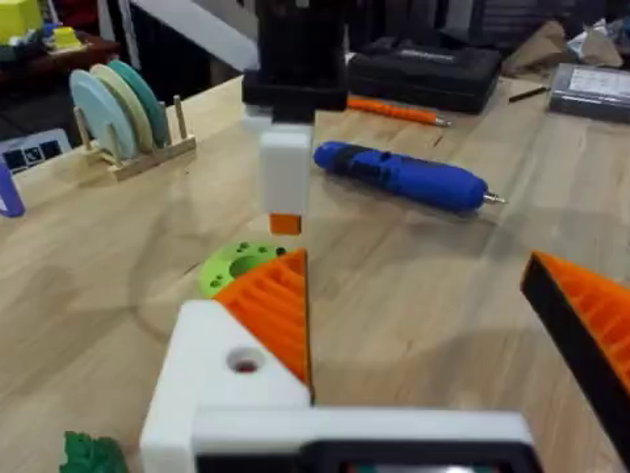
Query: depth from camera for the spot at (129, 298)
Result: 16.4 inches.
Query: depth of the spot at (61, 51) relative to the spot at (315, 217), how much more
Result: 35.0 inches.
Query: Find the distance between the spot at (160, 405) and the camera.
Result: 4.6 inches.
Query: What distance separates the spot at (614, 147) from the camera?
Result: 26.3 inches.
